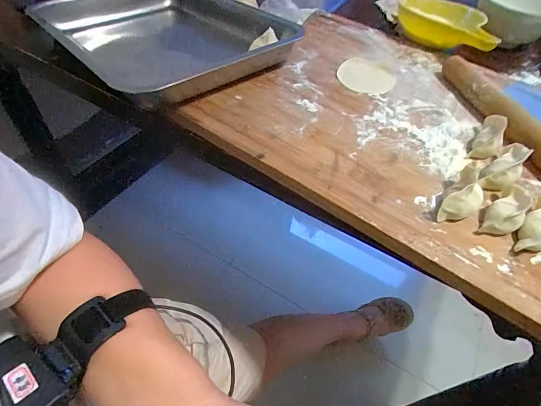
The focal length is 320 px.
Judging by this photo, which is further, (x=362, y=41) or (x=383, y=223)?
(x=362, y=41)

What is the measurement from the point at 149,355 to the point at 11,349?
0.332 feet

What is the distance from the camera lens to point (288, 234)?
122.1cm

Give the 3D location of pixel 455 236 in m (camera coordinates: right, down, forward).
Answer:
(0.165, 0.030, 0.289)

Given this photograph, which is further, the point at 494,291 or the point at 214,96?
the point at 214,96

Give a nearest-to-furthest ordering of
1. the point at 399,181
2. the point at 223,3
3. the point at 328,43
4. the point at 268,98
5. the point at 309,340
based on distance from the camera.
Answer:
the point at 399,181 < the point at 268,98 < the point at 328,43 < the point at 223,3 < the point at 309,340

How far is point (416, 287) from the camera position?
3.356 ft

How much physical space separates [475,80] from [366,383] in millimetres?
765

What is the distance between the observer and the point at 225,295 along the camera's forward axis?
1.250 meters

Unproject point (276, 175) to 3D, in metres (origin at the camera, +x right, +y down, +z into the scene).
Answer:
(0.006, -0.028, 0.332)

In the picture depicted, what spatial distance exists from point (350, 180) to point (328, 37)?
1.059ft

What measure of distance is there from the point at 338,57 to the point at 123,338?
1.467 ft

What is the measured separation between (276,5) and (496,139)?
0.396 m

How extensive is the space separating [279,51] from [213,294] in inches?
39.94

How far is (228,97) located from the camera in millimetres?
400

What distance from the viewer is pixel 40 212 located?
0.243 meters

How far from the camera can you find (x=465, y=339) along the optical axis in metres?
1.052

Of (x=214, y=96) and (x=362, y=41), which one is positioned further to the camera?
(x=362, y=41)

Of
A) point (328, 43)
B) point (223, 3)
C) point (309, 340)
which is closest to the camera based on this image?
point (328, 43)

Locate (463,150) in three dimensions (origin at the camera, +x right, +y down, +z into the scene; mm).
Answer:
(216, -59, 362)

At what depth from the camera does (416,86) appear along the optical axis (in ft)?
1.468

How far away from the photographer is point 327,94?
418 millimetres

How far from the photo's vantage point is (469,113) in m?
0.413
